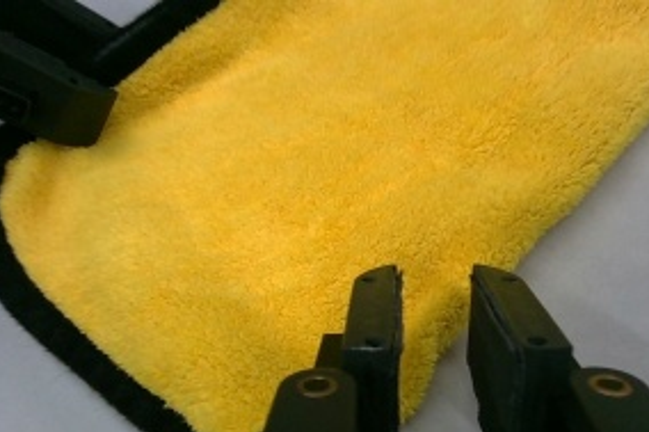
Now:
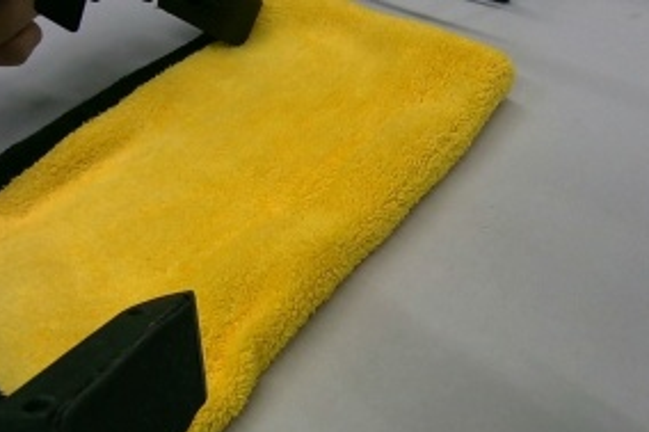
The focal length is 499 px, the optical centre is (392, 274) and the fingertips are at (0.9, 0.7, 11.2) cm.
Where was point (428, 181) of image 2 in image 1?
[627, 141]
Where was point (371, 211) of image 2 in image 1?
[568, 173]
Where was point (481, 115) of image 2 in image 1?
out of view
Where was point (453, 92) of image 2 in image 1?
out of view
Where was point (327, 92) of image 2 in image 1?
[487, 18]
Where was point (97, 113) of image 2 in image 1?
[194, 18]
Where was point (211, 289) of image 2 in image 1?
[376, 256]
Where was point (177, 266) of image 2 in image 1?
[321, 222]
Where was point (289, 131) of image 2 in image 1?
[443, 63]
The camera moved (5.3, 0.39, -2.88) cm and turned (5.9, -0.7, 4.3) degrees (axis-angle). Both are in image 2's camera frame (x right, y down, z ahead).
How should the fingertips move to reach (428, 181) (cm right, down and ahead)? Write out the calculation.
Same point in image 1: (627, 141)
Lens distortion: small
Corrected for the turn = (627, 141) rotated by (-5.9, 0.7, -4.3) degrees = (620, 177)
Shift in x = 620 - 428 = 192 px
Pixels from centre = 620 - 392 = 228 px
Depth = (focal length * move right - pixels from centre * move ahead) / shift = (499 * 5.3 - 228 * (-2.88)) / 192 = (2644.7 - (-656.64)) / 192 = 3301.34 / 192 = 17.2 cm
Right of the camera = (x - centre x) * depth / focal length = (428 - 392) * 17.2 / 499 = 1.2 cm
Down from the camera = (y - centre y) * depth / focal length = (181 - 274) * 17.2 / 499 = -3.2 cm
Offset = (right, down, depth) - fingertips = (1.2, -3.2, 17.2) - (0.9, 0.7, 11.2) = (0.3, -3.9, 6.0) cm
Between the fingers? no
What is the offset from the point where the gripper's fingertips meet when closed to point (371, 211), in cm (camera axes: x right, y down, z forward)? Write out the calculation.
Same point in image 1: (568, 173)
Lens distortion: small
Corrected for the turn = (568, 173) rotated by (-5.9, 0.7, -4.3) degrees = (566, 212)
Shift in x = 566 - 371 = 195 px
Pixels from centre = 566 - 392 = 174 px
Depth = (focal length * move right - pixels from centre * move ahead) / shift = (499 * 5.3 - 174 * (-2.88)) / 195 = (2644.7 - (-501.12)) / 195 = 3145.82 / 195 = 16.1 cm
Right of the camera = (x - centre x) * depth / focal length = (371 - 392) * 16.1 / 499 = -0.7 cm
Down from the camera = (y - centre y) * depth / focal length = (211 - 274) * 16.1 / 499 = -2.0 cm
Offset = (right, down, depth) - fingertips = (-0.7, -2.0, 16.1) - (0.9, 0.7, 11.2) = (-1.6, -2.7, 4.9) cm
Between the fingers? no
